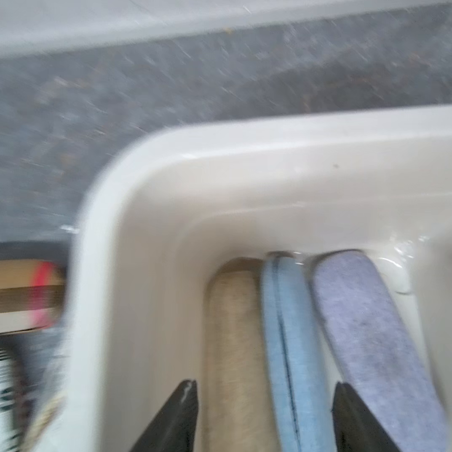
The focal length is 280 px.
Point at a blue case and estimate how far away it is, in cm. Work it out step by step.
Position in the image: (301, 402)
Opposite edges: (269, 375), (324, 368)
Size in pixels = sqrt((324 - 269)**2 + (375 - 368)**2) = 55 px
Real size ~ 3.8 cm
Depth = focal length * real size / size in pixels = 280 * 3.8 / 55 = 19.3 cm
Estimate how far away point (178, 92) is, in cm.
31.5
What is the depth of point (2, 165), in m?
0.294
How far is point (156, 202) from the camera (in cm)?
11.7
